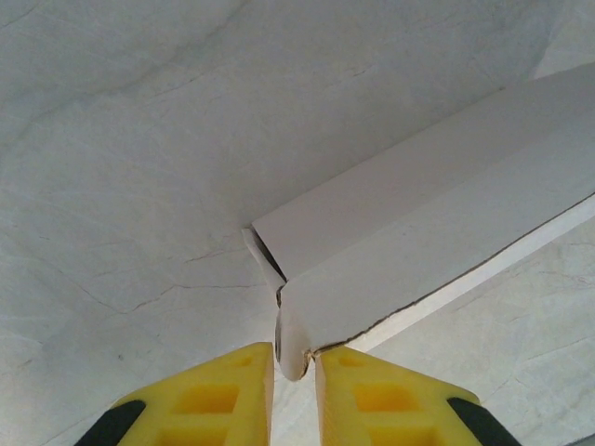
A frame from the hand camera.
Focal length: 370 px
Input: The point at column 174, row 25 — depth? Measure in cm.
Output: Roughly 20.1 cm
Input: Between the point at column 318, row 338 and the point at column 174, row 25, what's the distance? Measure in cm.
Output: Roughly 19.2 cm
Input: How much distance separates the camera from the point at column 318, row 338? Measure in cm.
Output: Roughly 8.7 cm
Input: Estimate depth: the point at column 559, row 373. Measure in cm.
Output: Roughly 29.4 cm
